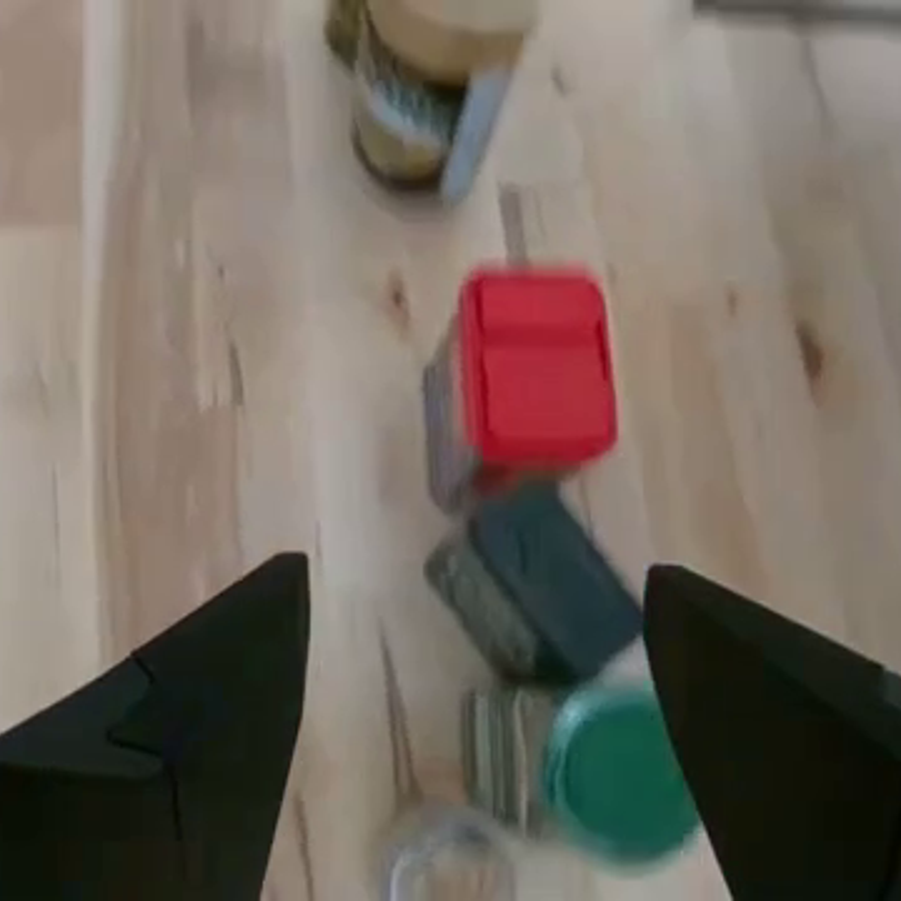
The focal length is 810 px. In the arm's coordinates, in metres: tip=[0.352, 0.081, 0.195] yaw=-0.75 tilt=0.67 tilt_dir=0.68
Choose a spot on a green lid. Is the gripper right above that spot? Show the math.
Green lid: at (624, 772)
Going straight down, the gripper lands at: (376, 671)
Error right in the image ≈ 0.054 m
Error up in the image ≈ -0.029 m
Image right, in the arm's axes = (cos(yaw), sin(yaw)) = (cos(-0.75), sin(-0.75)) = (0.732, -0.682)
Image up, in the arm's axes = (-sin(yaw), cos(yaw)) = (0.682, 0.732)
Move = error right × image right + error up × image up = 0.054 × (0.732, -0.682) + (-0.029) × (0.682, 0.732) = (0.020, -0.058) m
Goal = tip + move = (0.352, 0.081) + (0.020, -0.058) = (0.372, 0.023) m
Distance to move = √(0.020² + (-0.058)²) = 0.061 m
Lined up (within 0.02 m)? 0.061 ≥ 0.02, so no
